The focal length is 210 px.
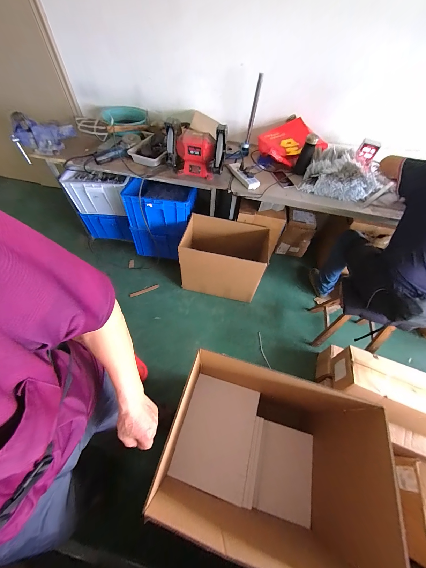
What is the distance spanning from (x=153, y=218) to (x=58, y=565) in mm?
1453

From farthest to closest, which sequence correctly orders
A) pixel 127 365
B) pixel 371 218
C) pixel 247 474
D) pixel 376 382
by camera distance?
pixel 371 218
pixel 376 382
pixel 247 474
pixel 127 365

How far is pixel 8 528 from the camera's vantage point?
261 mm

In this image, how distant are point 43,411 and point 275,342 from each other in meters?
1.254

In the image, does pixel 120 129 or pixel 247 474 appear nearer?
pixel 247 474

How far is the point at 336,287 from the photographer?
1399 millimetres

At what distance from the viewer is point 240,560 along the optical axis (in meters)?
0.439

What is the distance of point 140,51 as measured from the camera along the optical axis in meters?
1.008

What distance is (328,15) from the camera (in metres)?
0.793

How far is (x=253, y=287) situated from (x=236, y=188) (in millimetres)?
589

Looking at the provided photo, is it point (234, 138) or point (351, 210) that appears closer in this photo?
point (351, 210)

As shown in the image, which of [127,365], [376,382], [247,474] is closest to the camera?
[127,365]

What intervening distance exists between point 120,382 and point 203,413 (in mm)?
745

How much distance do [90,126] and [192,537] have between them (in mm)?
1975

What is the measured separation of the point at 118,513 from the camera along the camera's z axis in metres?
0.775

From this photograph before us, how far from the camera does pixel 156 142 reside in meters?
1.253

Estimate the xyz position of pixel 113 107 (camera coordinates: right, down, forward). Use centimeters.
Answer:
(-65.5, -115.8, 137.2)

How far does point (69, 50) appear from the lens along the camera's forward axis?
110.7cm

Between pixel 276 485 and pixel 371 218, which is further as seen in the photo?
pixel 276 485

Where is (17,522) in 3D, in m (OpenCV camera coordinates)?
(-0.262, 0.321, 0.271)

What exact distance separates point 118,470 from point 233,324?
901 millimetres

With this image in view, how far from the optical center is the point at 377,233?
1.271 m

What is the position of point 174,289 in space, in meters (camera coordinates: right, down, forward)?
(-0.275, 0.040, 1.487)
